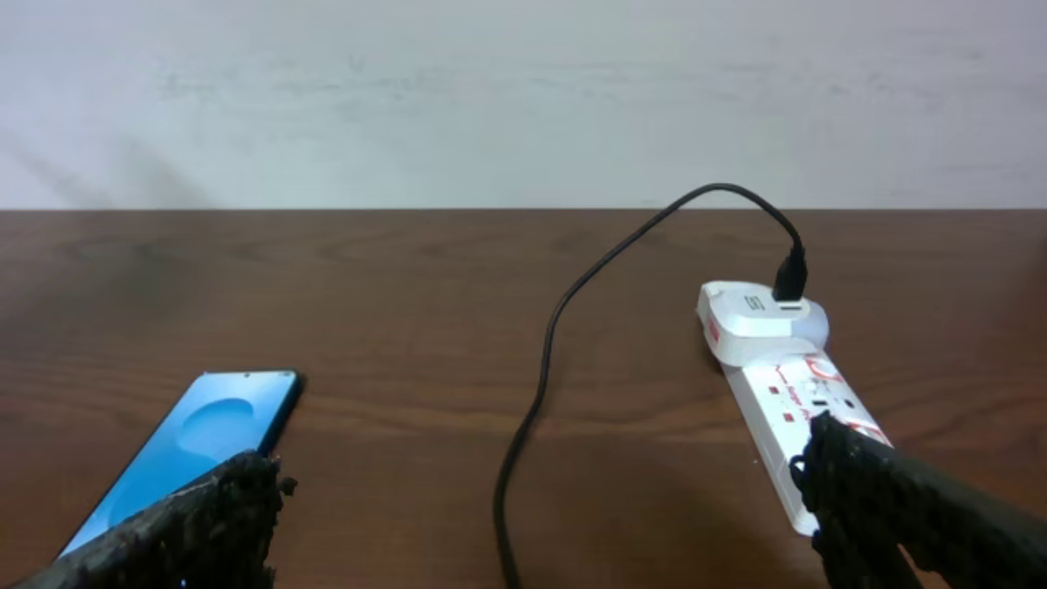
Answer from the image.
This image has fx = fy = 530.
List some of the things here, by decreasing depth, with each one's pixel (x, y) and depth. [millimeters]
- blue smartphone: [221, 416]; 330 mm
- black USB cable: [790, 278]; 329 mm
- white plug adapter: [776, 365]; 326 mm
- white power strip: [777, 403]; 304 mm

